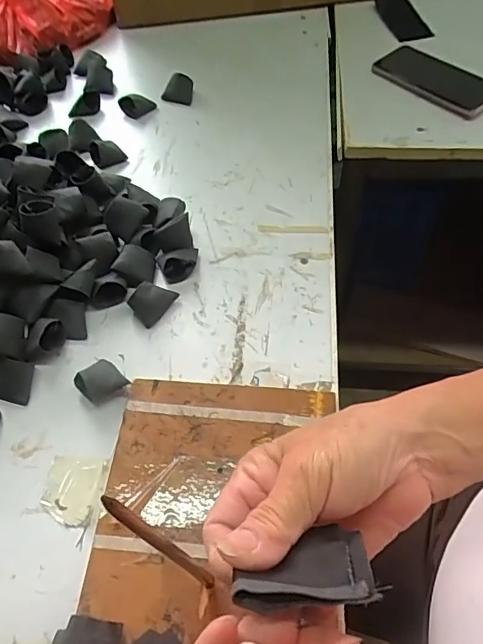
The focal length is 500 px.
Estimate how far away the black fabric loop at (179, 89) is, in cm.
67.1
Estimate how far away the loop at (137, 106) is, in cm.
66.6
